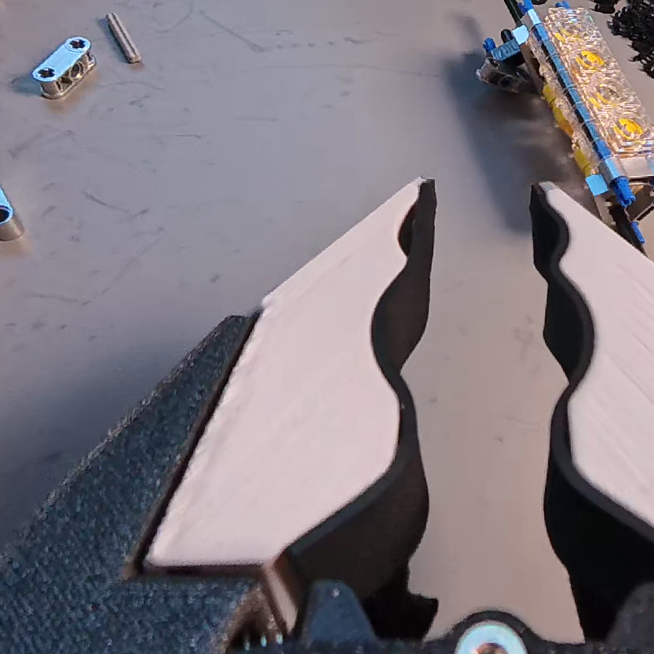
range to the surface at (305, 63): 25cm
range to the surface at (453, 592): 17cm
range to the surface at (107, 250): 21cm
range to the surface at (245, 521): 7cm
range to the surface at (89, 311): 20cm
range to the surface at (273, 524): 7cm
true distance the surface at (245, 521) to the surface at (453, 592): 11cm
